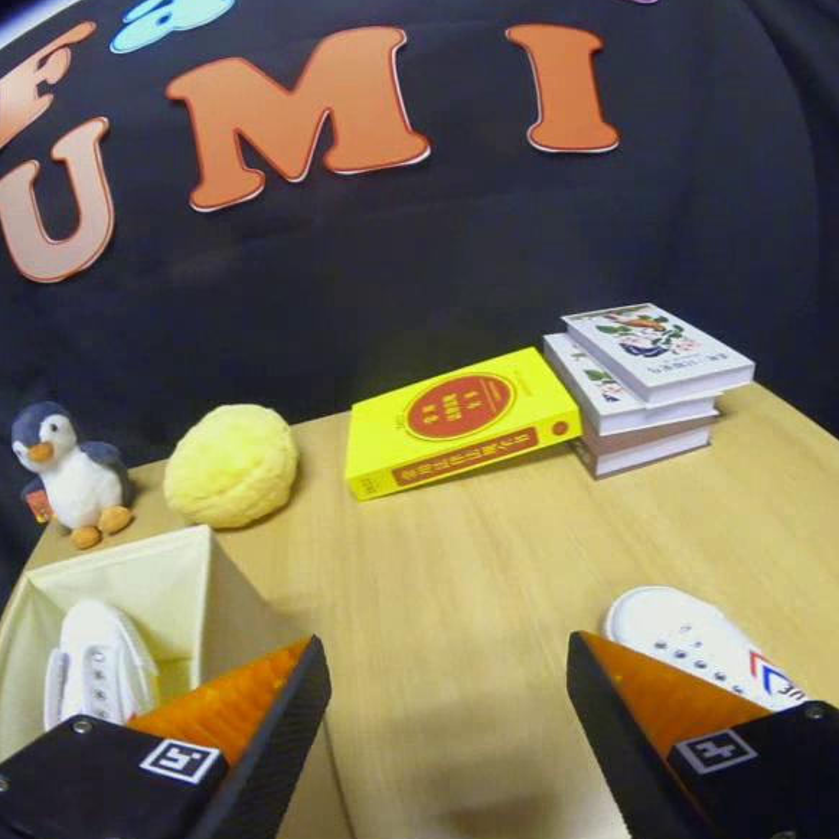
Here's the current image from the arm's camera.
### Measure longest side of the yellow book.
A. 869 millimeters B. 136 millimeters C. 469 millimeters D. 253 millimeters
D. 253 millimeters

